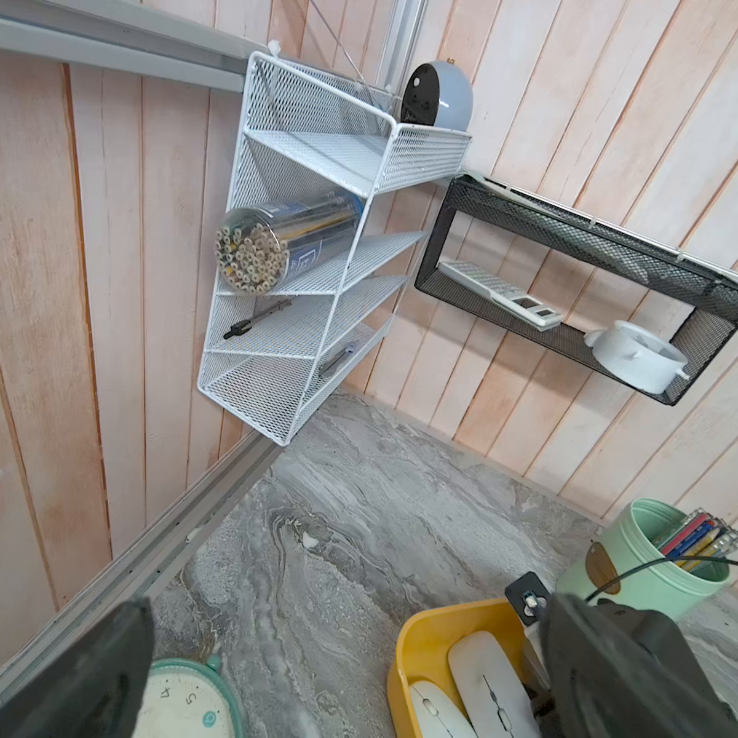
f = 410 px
What distance lies between the white mouse at [487, 680] and the tips of the gripper, in centimetres? Return JSON.
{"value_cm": 38.5}
